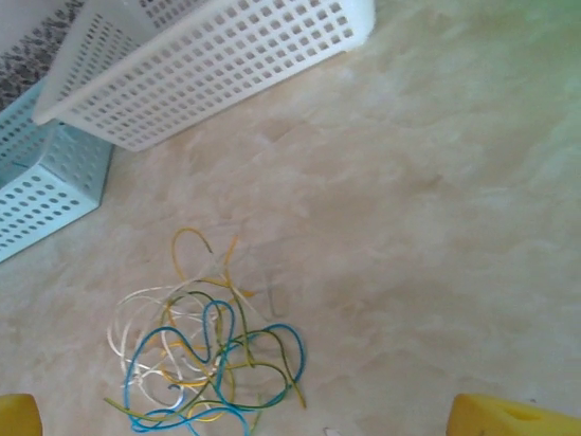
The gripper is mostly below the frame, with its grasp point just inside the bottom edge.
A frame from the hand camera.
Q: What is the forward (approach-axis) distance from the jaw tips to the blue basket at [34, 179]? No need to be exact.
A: 340 mm
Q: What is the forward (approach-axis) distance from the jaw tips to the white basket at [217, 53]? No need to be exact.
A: 310 mm
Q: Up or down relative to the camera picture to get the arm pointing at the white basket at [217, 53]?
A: Up
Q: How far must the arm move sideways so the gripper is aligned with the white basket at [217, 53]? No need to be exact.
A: Left by 20 mm
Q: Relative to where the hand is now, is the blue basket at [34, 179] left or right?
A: Left
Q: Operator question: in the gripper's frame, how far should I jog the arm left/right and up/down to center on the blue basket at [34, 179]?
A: Left by 208 mm, down by 36 mm
